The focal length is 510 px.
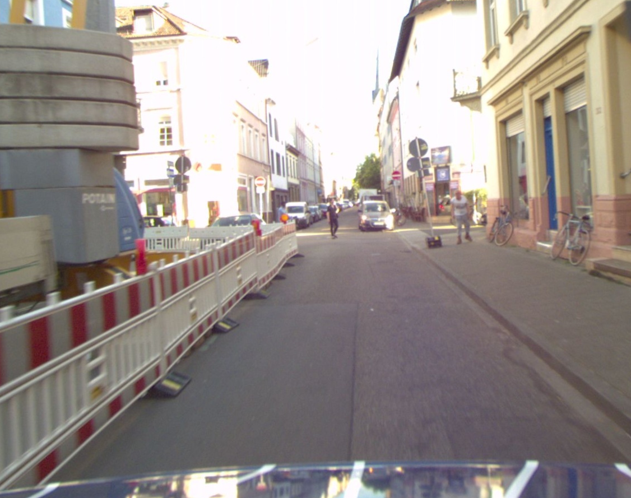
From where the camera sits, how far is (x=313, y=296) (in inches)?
369

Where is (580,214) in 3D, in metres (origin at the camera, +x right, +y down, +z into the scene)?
(5.23, -0.68, 9.55)

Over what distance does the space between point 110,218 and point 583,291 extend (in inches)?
266

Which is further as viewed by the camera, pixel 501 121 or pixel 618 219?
pixel 501 121

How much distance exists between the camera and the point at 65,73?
20.2 feet

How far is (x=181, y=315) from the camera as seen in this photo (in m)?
5.43

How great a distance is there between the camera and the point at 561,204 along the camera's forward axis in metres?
9.74

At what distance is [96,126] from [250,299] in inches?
148

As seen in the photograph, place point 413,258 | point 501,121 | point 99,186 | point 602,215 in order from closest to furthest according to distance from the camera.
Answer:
point 99,186
point 602,215
point 501,121
point 413,258

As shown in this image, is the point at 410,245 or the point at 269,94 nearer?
the point at 410,245

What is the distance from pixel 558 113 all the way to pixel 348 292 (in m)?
5.45

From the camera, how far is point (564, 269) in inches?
357

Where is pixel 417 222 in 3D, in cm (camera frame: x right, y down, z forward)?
(654, -169, 3158)

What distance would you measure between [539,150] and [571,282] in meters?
4.10

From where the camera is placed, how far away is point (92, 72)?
20.5 feet

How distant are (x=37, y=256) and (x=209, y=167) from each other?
26.3 meters

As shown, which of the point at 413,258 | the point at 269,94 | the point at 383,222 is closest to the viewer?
the point at 413,258

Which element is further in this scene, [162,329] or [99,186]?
[99,186]

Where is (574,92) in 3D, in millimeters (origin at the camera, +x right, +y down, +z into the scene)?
(4959, -2969, 9086)

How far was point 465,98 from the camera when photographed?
15.7 m

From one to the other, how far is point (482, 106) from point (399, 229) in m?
13.2

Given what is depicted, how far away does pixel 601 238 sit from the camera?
7.93 metres

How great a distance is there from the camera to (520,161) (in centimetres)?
1388
